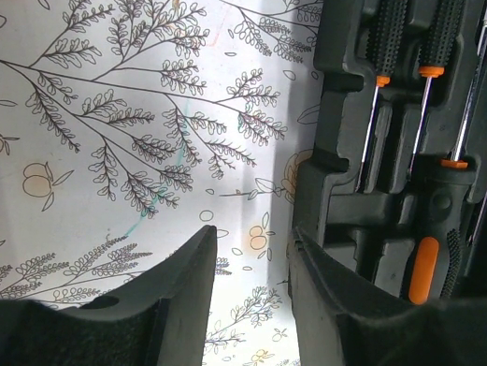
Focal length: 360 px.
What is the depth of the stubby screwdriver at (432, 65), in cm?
15.8
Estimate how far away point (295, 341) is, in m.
0.21
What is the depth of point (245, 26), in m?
0.15
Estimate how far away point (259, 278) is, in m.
0.19
